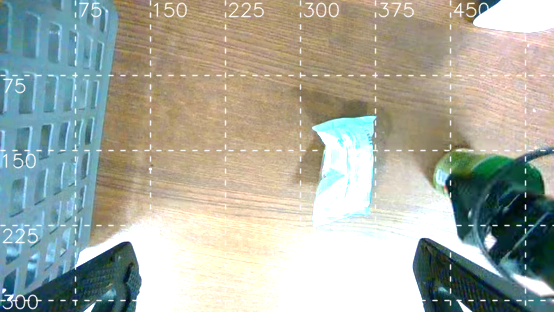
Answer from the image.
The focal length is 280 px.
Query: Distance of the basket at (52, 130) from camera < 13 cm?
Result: No.
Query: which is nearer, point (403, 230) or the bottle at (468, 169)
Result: The bottle at (468, 169).
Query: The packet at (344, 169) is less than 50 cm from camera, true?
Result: Yes.
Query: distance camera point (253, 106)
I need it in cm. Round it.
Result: Approx. 33 cm.
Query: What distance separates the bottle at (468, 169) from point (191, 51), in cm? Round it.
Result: Approx. 33 cm.
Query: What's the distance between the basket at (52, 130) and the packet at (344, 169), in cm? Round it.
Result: Approx. 27 cm.
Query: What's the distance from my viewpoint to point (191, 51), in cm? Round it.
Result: Approx. 32 cm.
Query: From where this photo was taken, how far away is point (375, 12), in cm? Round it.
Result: Approx. 32 cm.
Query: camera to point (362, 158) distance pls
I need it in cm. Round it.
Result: Approx. 30 cm.
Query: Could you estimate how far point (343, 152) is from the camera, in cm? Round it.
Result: Approx. 30 cm.
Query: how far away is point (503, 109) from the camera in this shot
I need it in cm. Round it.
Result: Approx. 35 cm.
